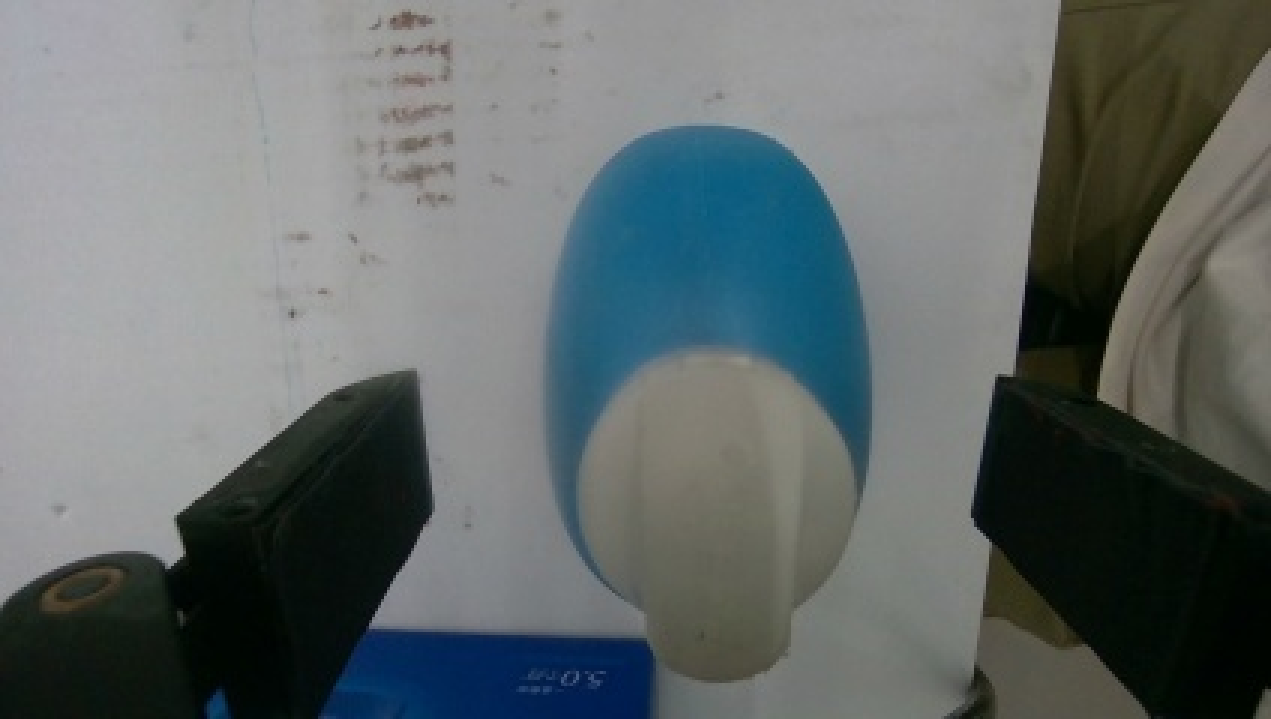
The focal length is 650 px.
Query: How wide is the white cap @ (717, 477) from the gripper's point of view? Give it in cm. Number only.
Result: 3
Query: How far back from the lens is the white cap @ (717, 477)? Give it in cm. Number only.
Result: 7
